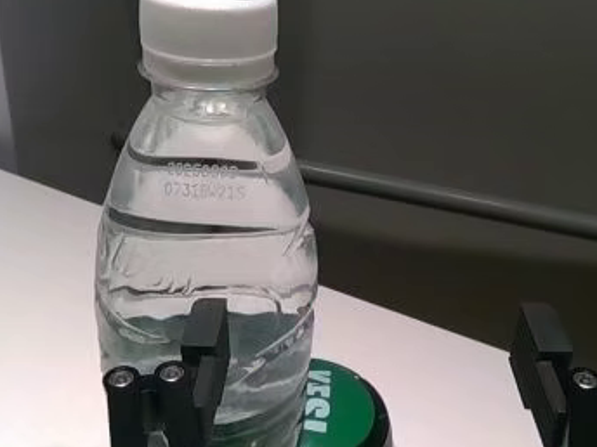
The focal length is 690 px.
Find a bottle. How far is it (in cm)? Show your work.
Location: (205, 245)
Edges: (100, 222), (313, 230)
Apparent size = √((313 - 100)² + (230 - 222)²) = 213 px
Physical size ≈ 5.6 cm
Depth = focal length × physical size / apparent size = 690 × 5.6 / 213 = 18.1 cm
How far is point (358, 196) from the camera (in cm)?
95.6
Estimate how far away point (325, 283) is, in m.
1.04
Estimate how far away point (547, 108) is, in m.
0.81
